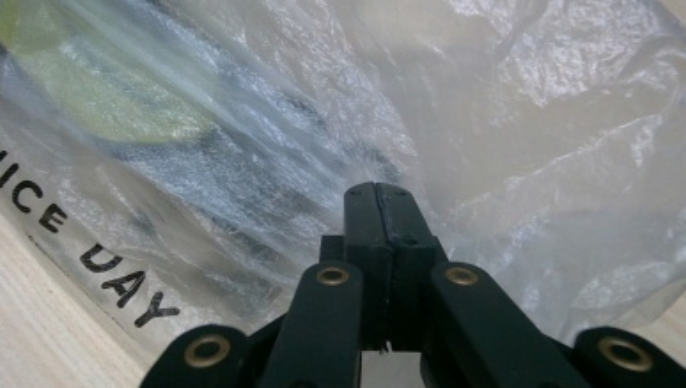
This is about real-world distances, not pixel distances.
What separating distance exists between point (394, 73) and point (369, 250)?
0.11 meters

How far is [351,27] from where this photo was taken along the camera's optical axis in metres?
0.17

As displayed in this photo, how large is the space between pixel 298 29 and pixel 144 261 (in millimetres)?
116

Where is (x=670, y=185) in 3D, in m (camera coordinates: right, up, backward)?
(0.130, 0.004, -0.153)

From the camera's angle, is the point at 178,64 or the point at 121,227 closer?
the point at 121,227

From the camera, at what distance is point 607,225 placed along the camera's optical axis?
14.6 cm

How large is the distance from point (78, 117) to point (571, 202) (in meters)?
0.20

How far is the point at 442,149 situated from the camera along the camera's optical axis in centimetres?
16.2

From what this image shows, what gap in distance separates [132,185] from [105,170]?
0.039 ft

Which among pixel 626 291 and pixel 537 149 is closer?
pixel 626 291

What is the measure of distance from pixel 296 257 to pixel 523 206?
8.8 centimetres

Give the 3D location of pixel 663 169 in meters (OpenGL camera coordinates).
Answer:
(0.131, 0.010, -0.157)

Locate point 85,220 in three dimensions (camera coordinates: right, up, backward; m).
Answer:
(-0.092, -0.009, -0.136)

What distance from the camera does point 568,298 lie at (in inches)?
5.03

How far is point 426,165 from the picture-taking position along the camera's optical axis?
0.16 meters

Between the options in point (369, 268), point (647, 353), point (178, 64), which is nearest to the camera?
point (647, 353)

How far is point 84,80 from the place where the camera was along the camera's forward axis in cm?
15.9

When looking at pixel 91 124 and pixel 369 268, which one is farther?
pixel 91 124

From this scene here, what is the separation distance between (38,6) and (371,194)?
181 millimetres

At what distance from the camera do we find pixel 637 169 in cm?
15.9

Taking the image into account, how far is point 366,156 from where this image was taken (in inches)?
6.11

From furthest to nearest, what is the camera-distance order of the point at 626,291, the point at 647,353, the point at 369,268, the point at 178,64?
the point at 178,64, the point at 626,291, the point at 369,268, the point at 647,353

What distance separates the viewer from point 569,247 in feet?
0.46
